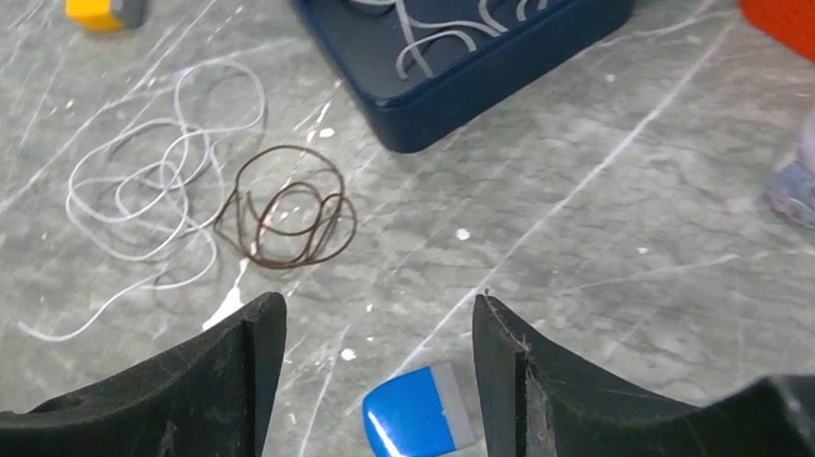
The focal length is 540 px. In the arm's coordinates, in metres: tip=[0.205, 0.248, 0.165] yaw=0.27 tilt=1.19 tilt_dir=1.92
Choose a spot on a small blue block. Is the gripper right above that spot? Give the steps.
Small blue block: at (416, 413)
Where the gripper would land: (440, 358)
Gap right in the image ≈ -0.012 m
Gap up in the image ≈ -0.028 m
Image right, in the arm's axes = (cos(yaw), sin(yaw)) = (cos(0.27), sin(0.27)) = (0.964, 0.267)
Image up, in the arm's axes = (-sin(yaw), cos(yaw)) = (-0.267, 0.964)
Move = gap right · image right + gap up · image up = -0.012 · (0.964, 0.267) + (-0.028) · (-0.267, 0.964) = (-0.004, -0.030) m
New position = tip + move = (0.205, 0.248) + (-0.004, -0.030) = (0.201, 0.218) m
Length of the move = √((-0.004)² + (-0.030)²) = 0.030 m
Lined up (within 0.02 m)? 0.030 ≥ 0.02, so no
